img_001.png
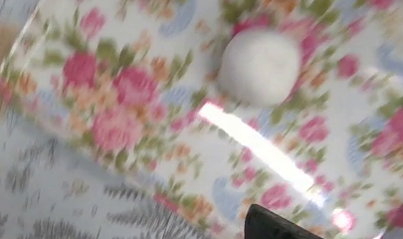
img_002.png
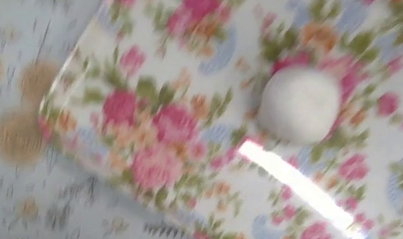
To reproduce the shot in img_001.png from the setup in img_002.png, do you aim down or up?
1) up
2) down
2) down
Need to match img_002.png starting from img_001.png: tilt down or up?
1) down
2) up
2) up
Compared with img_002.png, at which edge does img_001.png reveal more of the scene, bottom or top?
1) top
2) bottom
2) bottom
